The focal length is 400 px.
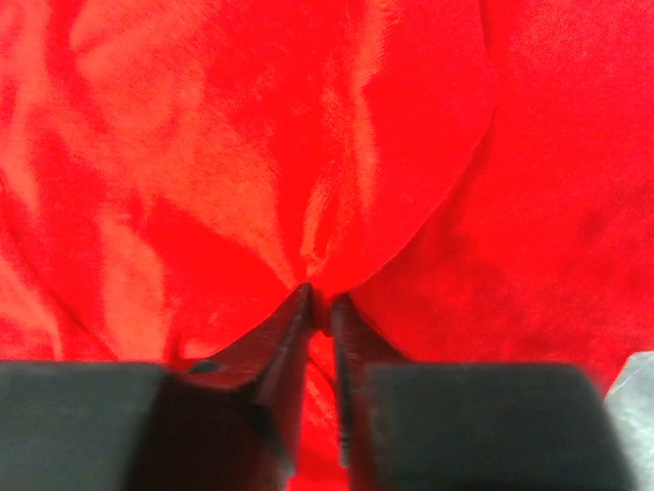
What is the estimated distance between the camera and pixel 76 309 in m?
0.19

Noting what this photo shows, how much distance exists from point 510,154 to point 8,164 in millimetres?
191

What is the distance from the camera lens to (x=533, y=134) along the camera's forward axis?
4.72 inches

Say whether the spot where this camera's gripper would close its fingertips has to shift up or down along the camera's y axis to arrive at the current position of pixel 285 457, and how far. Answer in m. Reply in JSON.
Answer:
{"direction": "down", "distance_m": 0.029}

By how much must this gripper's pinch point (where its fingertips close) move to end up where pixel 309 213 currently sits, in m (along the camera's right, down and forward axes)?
(-0.004, -0.029, -0.006)

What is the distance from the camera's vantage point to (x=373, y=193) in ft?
0.43

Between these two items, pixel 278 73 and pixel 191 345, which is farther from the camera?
pixel 191 345

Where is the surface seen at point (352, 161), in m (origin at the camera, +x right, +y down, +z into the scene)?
(0.006, -0.027, 0.132)

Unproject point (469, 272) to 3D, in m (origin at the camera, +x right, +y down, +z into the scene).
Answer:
(0.048, 0.010, 0.142)

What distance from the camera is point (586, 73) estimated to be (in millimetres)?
110

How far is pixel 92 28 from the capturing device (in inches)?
5.27

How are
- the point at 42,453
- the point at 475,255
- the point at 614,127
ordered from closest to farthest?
1. the point at 42,453
2. the point at 614,127
3. the point at 475,255

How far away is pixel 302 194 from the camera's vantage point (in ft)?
0.47

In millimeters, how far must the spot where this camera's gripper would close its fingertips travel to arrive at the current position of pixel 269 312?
27

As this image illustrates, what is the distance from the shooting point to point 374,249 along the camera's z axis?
0.453 feet

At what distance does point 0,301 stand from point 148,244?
9.7 centimetres

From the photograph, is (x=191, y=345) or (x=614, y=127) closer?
(x=614, y=127)

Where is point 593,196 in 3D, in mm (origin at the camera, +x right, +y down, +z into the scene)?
(80, -14, 123)

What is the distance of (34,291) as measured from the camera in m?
0.18

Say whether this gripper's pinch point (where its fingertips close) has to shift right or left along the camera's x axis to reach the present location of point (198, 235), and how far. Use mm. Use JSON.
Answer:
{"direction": "left", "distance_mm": 48}

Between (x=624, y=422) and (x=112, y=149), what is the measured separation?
22.8 cm

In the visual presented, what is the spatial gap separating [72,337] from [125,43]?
0.450ft

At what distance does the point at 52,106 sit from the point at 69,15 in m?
0.03

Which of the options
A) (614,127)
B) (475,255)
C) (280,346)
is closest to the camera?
(280,346)

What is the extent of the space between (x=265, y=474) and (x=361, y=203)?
0.09 m

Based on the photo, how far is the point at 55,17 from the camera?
13.5cm

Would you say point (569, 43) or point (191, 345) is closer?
point (569, 43)
